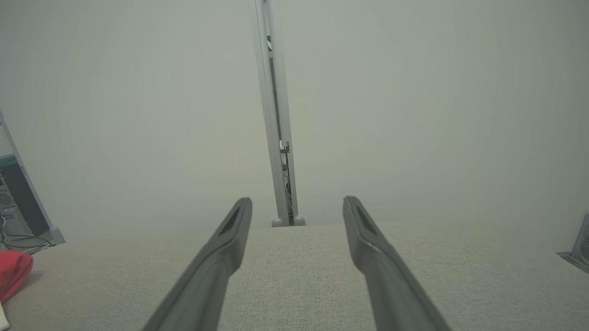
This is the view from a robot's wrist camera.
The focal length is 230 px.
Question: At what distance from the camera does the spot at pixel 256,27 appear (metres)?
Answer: The spot at pixel 256,27 is at a depth of 0.592 metres.

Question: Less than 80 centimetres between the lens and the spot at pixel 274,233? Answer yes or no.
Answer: Yes.

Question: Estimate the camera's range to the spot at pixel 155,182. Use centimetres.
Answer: The depth of the spot at pixel 155,182 is 75.4 centimetres.

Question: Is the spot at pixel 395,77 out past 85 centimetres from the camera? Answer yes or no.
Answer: No.

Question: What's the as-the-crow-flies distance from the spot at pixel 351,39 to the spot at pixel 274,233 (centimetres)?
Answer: The spot at pixel 274,233 lies at a distance from the spot at pixel 351,39 of about 51.2 centimetres.

